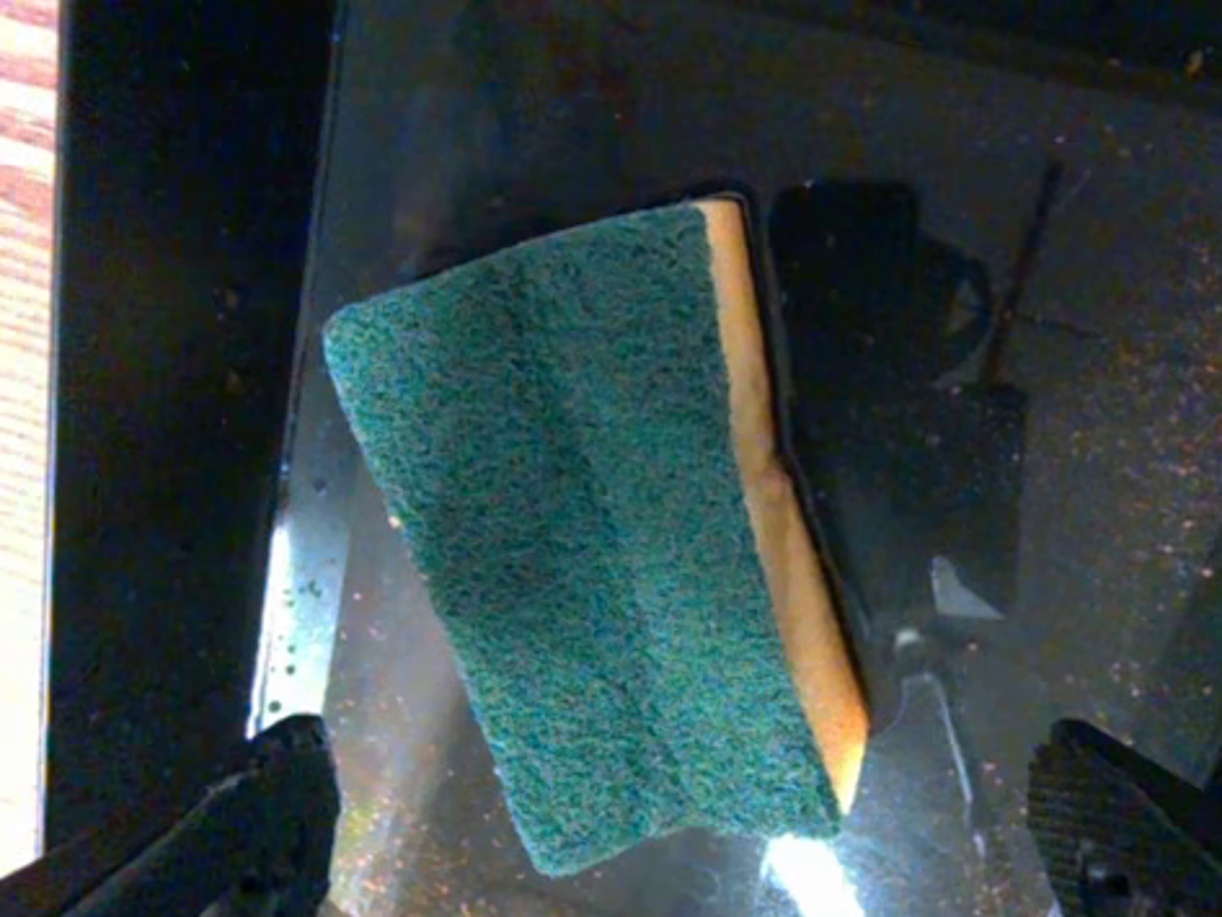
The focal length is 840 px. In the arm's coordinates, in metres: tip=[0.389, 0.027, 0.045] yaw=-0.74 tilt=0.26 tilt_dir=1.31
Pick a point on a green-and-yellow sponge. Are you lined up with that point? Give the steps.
Green-and-yellow sponge: at (587, 541)
Going straight down, the gripper lands at: (694, 684)
Offset right in the image: about -0.015 m
Offset up in the image: about 0.019 m
Image right, in the arm's axes = (cos(yaw), sin(yaw)) = (cos(-0.74), sin(-0.74)) = (0.738, -0.674)
Image up, in the arm's axes = (-sin(yaw), cos(yaw)) = (0.674, 0.738)
Move = offset right * image right + offset up * image up = -0.015 * (0.738, -0.674) + 0.019 * (0.674, 0.738) = (0.002, 0.024) m
Goal = tip + move = (0.389, 0.027) + (0.002, 0.024) = (0.391, 0.051) m
Length of the move = sqrt(0.002^2 + 0.024^2) = 0.024 m
Lined up (within 0.02 m)? 0.024 >= 0.02, so no
